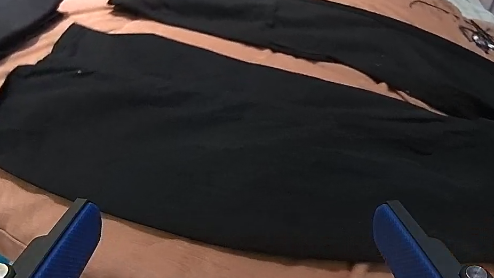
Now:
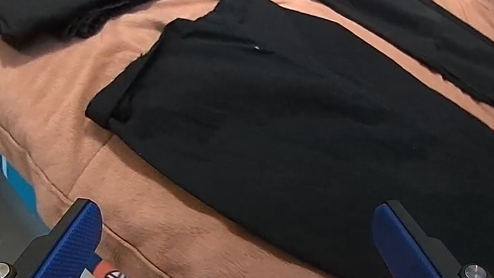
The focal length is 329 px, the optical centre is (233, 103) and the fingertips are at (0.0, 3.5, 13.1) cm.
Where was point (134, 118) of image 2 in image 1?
out of view
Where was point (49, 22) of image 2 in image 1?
out of view
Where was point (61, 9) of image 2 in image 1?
out of view
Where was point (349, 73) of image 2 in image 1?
[160, 71]
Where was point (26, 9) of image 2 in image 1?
out of view
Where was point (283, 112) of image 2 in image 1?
[95, 113]
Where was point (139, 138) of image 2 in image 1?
out of view
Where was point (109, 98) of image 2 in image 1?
out of view
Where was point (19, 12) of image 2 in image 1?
out of view
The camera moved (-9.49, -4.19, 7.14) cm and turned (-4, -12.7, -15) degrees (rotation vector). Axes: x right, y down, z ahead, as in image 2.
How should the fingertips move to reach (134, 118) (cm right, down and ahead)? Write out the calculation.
Match in image 1: out of view, so can't triangulate
Depth ≈ 20.2 cm
Right of the camera ≈ -6.3 cm
Down from the camera ≈ 0.9 cm
Offset = (right, down, depth) − fingertips = (-6.3, 0.9, 20.2) − (0.0, 3.5, 13.1) = (-6.3, -2.6, 7.1) cm
Would the fingertips close on that exact spot? no
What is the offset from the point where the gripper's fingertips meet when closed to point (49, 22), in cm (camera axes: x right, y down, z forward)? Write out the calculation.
Match in image 1: out of view, so can't triangulate
Depth ≈ 21.6 cm
Right of the camera ≈ -14.0 cm
Down from the camera ≈ -6.1 cm
Offset = (right, down, depth) − fingertips = (-14.0, -6.1, 21.6) − (0.0, 3.5, 13.1) = (-14.0, -9.6, 8.5) cm
Would the fingertips close on that exact spot? no
